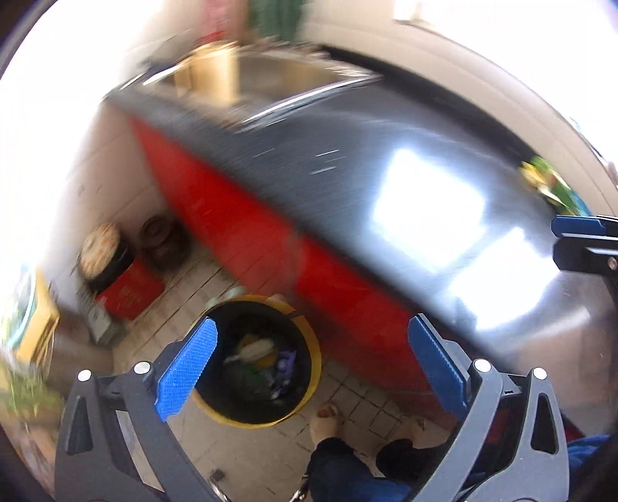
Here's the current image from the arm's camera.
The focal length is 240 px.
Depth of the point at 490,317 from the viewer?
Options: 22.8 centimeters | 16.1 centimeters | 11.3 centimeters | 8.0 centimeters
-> 16.1 centimeters
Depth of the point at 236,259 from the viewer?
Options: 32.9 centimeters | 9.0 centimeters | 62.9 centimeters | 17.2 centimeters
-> 62.9 centimeters
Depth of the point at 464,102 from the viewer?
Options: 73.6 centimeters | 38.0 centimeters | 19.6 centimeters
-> 38.0 centimeters
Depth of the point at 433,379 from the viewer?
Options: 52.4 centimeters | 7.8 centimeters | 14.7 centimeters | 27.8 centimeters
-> 7.8 centimeters
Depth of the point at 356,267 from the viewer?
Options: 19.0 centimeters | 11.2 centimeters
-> 19.0 centimeters
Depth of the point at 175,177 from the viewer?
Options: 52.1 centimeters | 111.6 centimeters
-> 52.1 centimeters
